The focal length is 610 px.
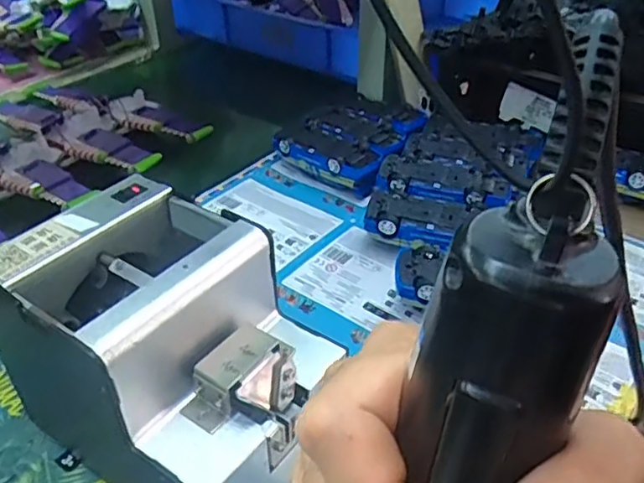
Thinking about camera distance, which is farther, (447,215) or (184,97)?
(184,97)

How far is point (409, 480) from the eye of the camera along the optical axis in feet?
0.487

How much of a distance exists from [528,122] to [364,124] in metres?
0.198

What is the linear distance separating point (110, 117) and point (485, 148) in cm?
46.6

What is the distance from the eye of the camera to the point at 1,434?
0.421 meters

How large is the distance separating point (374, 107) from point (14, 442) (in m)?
0.532

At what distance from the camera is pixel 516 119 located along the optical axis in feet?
2.409

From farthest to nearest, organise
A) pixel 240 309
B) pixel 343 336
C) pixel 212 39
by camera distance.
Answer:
pixel 212 39 → pixel 343 336 → pixel 240 309

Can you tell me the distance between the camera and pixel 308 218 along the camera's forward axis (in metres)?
0.627

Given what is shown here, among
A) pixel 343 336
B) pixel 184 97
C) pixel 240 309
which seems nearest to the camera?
pixel 240 309

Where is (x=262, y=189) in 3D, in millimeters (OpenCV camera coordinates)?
(-65, -56, 670)

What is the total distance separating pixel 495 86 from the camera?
0.736 meters

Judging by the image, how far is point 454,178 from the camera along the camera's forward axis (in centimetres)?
60.6

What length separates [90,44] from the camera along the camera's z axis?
102.6 cm

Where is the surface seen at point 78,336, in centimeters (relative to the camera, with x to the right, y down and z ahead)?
(-11.5, 4.5, 29.1)

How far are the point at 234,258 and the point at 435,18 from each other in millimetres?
953

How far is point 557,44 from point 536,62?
2.9cm

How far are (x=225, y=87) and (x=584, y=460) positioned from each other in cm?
105.3

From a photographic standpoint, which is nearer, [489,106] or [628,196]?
[628,196]

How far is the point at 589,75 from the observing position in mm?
632

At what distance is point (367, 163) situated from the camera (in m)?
0.634

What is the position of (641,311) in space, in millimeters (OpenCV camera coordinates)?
(262, 57, 503)

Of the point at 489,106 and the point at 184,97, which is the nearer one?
the point at 489,106
